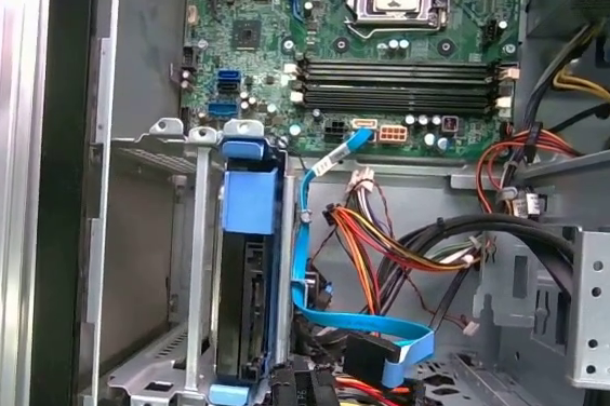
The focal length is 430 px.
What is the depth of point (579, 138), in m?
0.31
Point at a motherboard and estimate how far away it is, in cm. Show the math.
Pixel: (321, 50)
Opposite edges: (182, 59), (516, 59)
Size in the image = 516 - 182 = 334 px
True size: about 24.5 cm
Depth = focal length * true size / size in the image = 430 * 24.5 / 334 = 31.5 cm
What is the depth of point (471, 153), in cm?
30.9
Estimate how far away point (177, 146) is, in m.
0.21
